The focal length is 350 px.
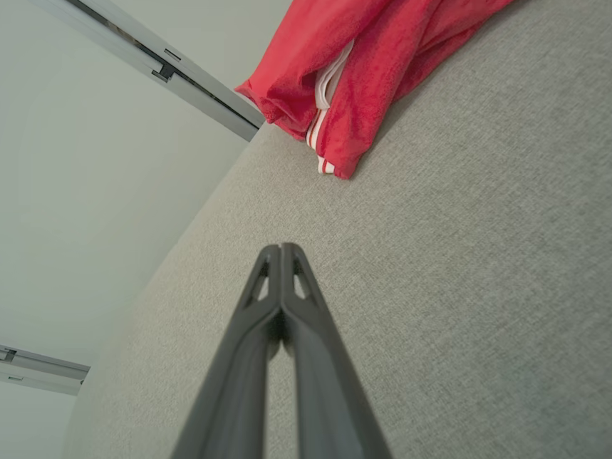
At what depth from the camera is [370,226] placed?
231 millimetres

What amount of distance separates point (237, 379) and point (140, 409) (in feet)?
1.265

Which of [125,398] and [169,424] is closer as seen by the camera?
[169,424]

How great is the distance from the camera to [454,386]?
0.162 metres

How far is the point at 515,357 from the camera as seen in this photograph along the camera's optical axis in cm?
15.1

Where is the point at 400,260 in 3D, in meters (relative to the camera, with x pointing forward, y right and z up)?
(0.204, 0.053, -0.017)

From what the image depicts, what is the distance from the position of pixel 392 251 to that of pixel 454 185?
0.049m

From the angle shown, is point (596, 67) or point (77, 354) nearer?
point (596, 67)

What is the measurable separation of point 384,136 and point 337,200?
0.182 ft

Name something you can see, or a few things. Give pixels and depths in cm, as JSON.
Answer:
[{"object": "garment", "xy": [376, 57], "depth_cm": 22.9}]

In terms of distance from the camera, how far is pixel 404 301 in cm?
19.2

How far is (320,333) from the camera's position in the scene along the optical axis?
7.2 centimetres

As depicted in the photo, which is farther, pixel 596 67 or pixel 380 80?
pixel 380 80

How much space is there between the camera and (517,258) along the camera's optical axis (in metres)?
0.163

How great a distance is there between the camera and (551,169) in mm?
168

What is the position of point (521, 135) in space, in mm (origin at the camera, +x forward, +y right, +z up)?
(184, 107, 47)

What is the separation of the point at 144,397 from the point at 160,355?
0.152 feet

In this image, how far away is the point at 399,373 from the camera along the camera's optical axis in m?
0.180
